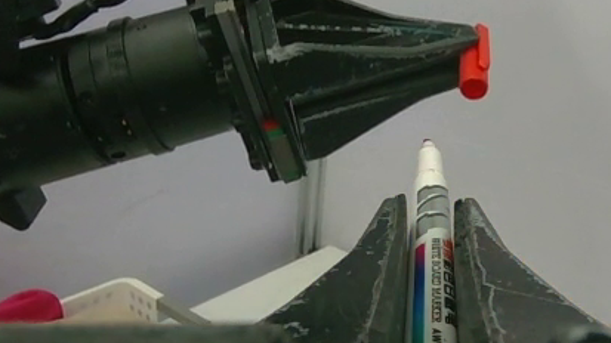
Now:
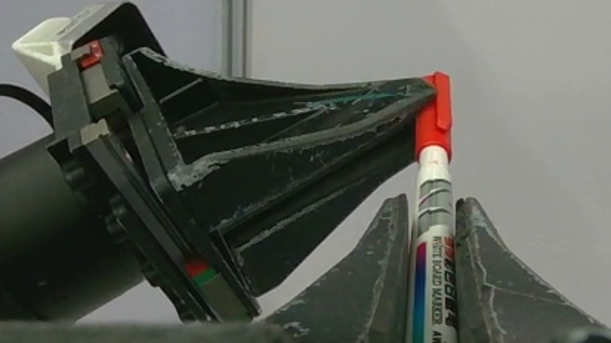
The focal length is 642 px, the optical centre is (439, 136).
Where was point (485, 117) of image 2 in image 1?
[563, 63]
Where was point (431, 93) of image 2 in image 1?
moved
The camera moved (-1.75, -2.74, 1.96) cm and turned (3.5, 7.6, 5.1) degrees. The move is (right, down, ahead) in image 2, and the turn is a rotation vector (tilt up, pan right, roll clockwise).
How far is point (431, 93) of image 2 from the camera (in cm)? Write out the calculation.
Same point in image 1: it moved, so can't triangulate
Depth by eye ≈ 20.2 cm
